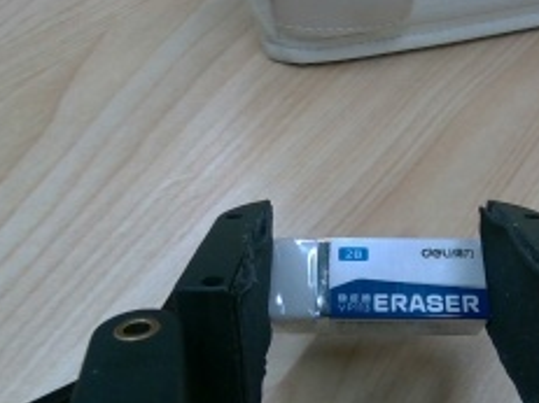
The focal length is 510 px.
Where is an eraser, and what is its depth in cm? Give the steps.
Pixel: (383, 285)
Opposite edges: (380, 238), (380, 331)
Size in pixels = 331 - 238 = 93 px
Real size: about 1.7 cm
Distance from the camera = focal length * real size / size in pixels = 510 * 1.7 / 93 = 9.3 cm
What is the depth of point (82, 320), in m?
0.123
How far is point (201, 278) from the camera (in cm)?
7.5
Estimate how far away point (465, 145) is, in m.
0.152
